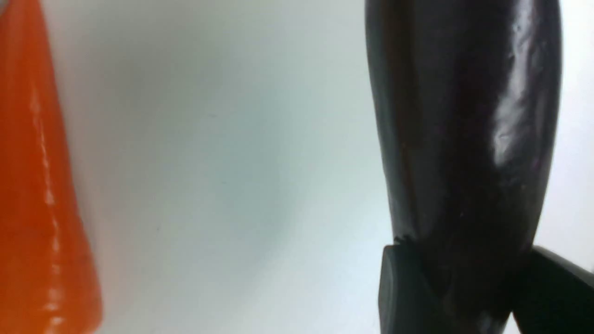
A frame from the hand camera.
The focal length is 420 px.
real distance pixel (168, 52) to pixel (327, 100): 7.8 cm
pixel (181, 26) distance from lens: 19.2 cm
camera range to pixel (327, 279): 21.9 cm
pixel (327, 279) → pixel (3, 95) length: 16.5 cm
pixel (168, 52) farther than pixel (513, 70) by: 11.2 cm
